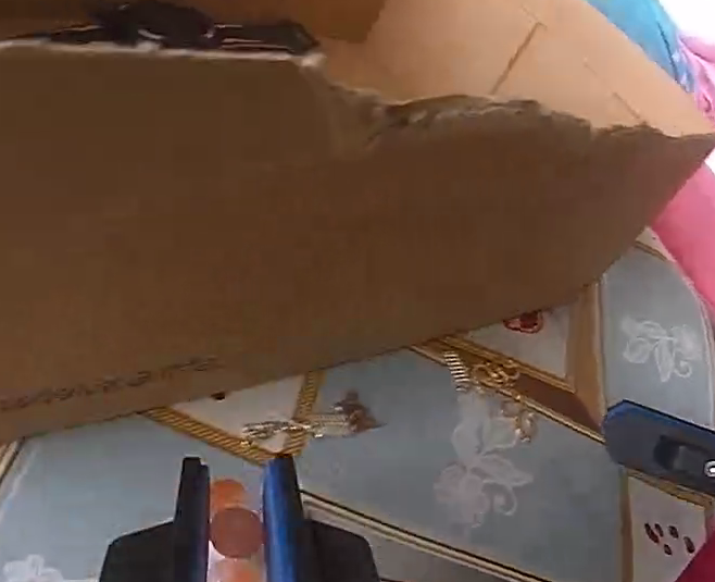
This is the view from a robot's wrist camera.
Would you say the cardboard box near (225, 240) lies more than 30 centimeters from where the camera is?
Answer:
No.
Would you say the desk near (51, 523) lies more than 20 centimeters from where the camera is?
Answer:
No.
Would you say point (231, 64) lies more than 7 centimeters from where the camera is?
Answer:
Yes.
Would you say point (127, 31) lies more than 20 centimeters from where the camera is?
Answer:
Yes.
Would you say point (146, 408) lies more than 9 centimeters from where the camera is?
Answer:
Yes.
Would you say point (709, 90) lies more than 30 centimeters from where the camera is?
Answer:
Yes.
